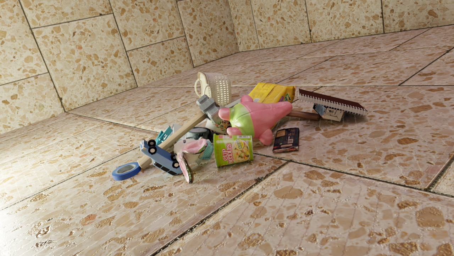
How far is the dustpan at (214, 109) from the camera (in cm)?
129.2
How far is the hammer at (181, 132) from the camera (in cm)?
107.0
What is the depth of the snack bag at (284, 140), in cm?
99.1
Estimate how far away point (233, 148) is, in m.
0.882
